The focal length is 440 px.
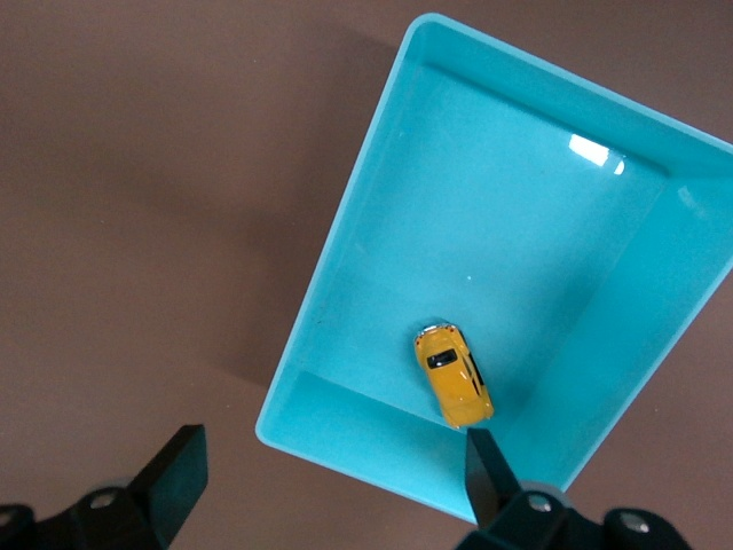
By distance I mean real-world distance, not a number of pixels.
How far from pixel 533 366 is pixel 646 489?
19.2cm

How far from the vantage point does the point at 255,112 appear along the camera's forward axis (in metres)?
0.36

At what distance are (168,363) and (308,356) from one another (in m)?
0.15

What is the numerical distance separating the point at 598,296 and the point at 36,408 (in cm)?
58.5

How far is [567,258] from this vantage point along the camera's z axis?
0.38 m

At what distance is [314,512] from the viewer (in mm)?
496

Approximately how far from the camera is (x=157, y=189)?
1.284 feet

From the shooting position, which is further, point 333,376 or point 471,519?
point 333,376

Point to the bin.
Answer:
(344, 229)

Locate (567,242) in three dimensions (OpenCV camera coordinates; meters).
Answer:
(0.169, -0.029, 0.376)

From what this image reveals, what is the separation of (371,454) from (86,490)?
374 millimetres

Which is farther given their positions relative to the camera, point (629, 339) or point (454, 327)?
point (454, 327)

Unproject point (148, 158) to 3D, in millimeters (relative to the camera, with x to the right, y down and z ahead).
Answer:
(-192, -103, 383)

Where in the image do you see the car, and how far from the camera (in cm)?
[454, 374], 38.7 cm

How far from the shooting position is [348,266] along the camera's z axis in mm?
399

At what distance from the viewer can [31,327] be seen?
0.45 m

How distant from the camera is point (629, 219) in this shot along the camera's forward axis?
366 millimetres

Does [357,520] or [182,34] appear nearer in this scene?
[182,34]

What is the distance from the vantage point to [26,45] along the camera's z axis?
36.1 cm
